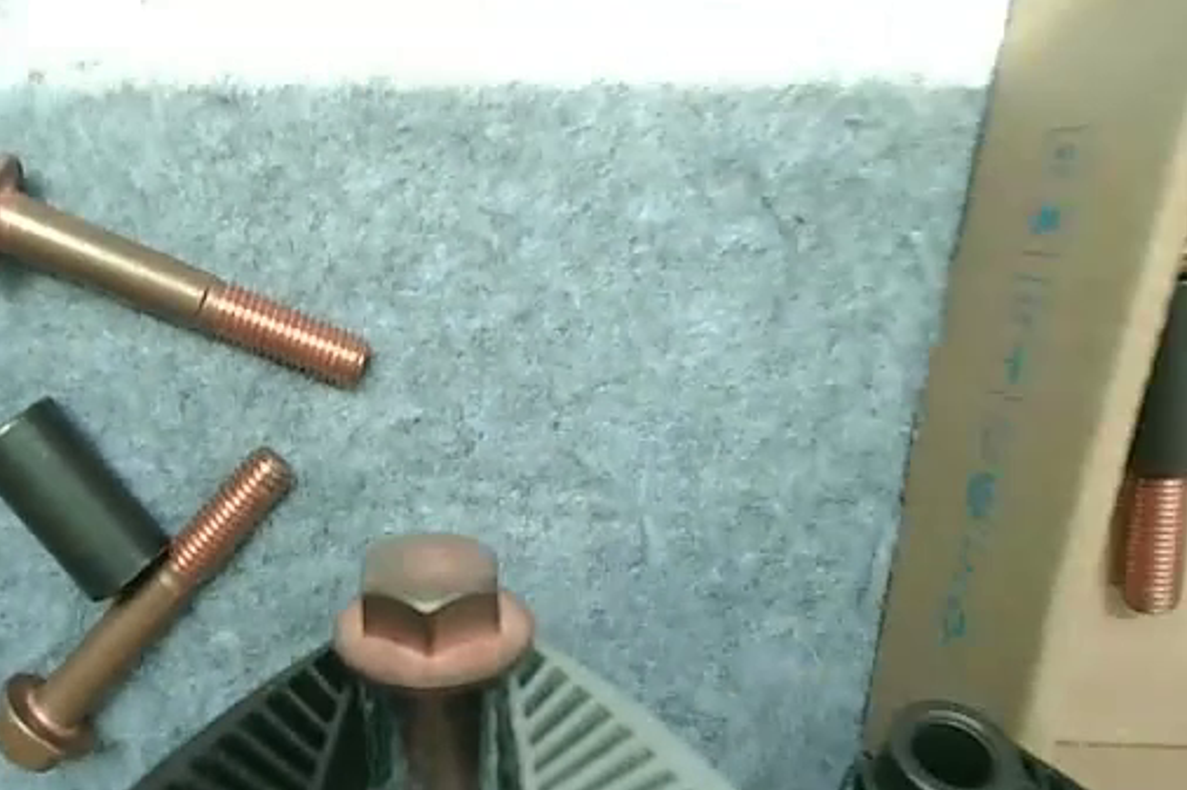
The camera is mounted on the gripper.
How long is the loose sleeve at (x=69, y=500), as best you can tell? Answer in a sentence.
Answer: End to end, the loose sleeve at (x=69, y=500) spans about 1.3 inches.
The loose sleeve at (x=69, y=500) — how wide is it in reality? Answer in a sentence.
Answer: The estimated width of the loose sleeve at (x=69, y=500) is 0.7 inches.
Need depth of the loose sleeve at (x=69, y=500) from the camera. Answer in a sentence.
Answer: The loose sleeve at (x=69, y=500) is at a depth of 7.2 inches.
distance the loose sleeve at (x=69, y=500) and the box at (x=1075, y=331)
Answer in a sentence.
Answer: The distance from the loose sleeve at (x=69, y=500) to the box at (x=1075, y=331) is 6.4 inches.
